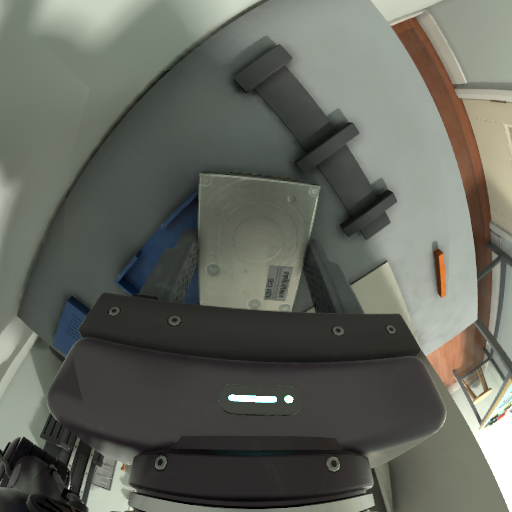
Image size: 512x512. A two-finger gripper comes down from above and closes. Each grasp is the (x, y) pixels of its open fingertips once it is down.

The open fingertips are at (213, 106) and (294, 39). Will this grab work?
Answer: No

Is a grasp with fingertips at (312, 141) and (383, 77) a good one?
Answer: No

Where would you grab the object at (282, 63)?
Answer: [[291, 175], [357, 118]]

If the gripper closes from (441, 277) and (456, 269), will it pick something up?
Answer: No

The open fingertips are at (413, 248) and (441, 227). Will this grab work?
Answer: No

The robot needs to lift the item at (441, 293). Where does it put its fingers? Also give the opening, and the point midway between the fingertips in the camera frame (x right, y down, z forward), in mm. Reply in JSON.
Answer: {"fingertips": [[428, 279], [448, 267]], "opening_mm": 30, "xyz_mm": [201, 19, 218]}

